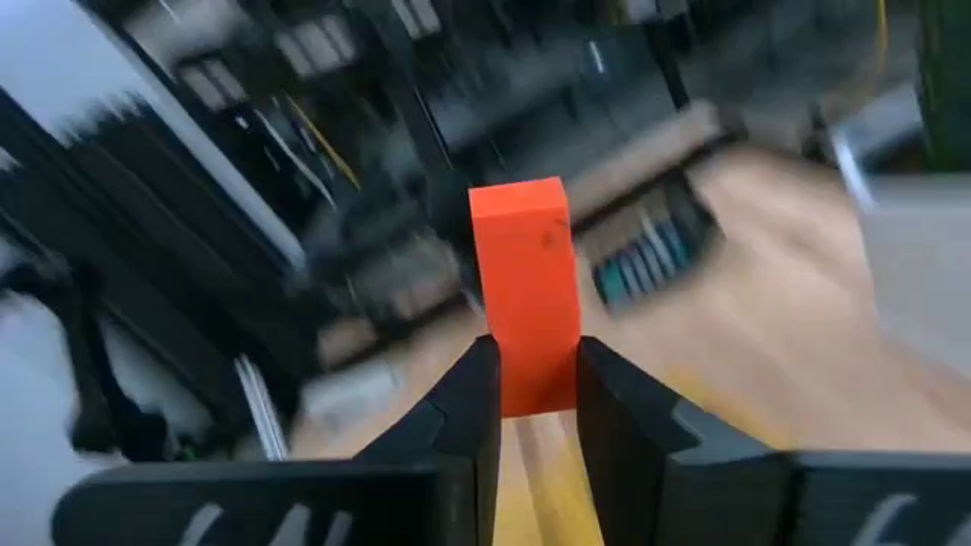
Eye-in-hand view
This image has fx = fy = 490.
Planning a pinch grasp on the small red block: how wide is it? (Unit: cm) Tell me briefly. To grasp the small red block, the gripper must open about 2.0 cm.
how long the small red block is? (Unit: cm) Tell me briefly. End to end, the small red block spans about 5.1 cm.
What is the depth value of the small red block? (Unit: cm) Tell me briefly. The distance between the lens and the small red block is 10.3 cm.
